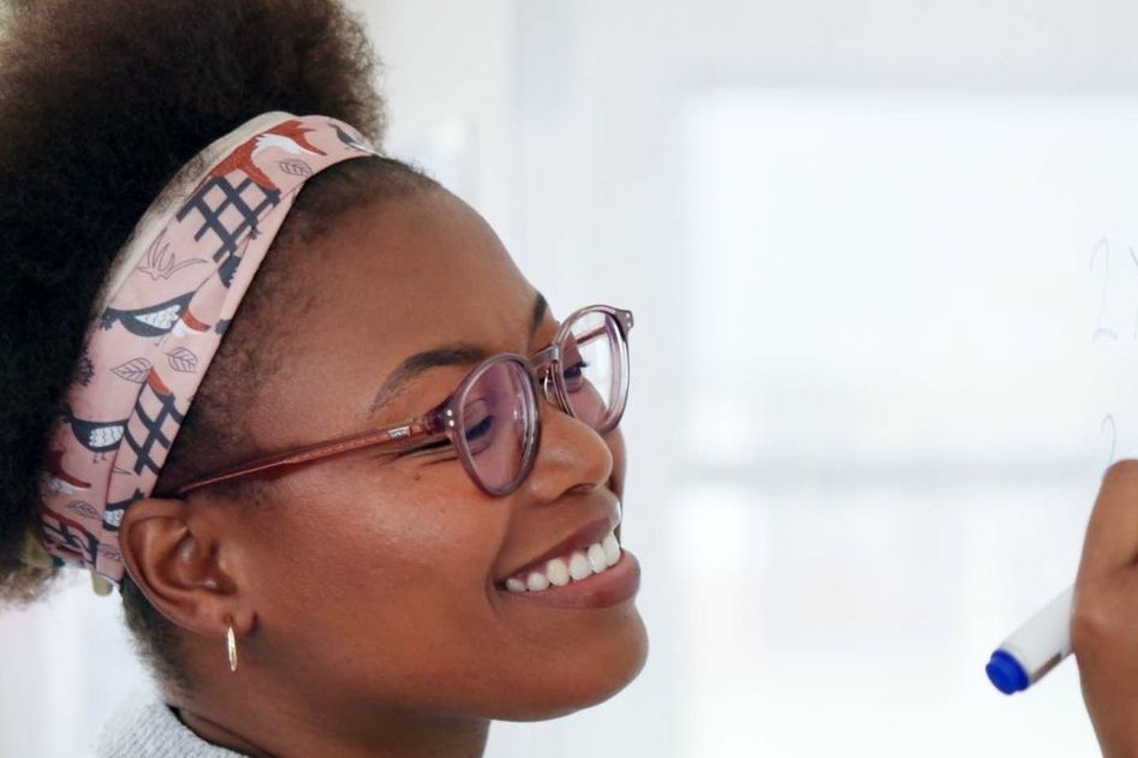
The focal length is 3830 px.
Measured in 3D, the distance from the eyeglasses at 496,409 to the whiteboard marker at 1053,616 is 0.9 feet.
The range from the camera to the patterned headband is 5.0 feet.
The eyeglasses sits 5.0 feet from the camera.
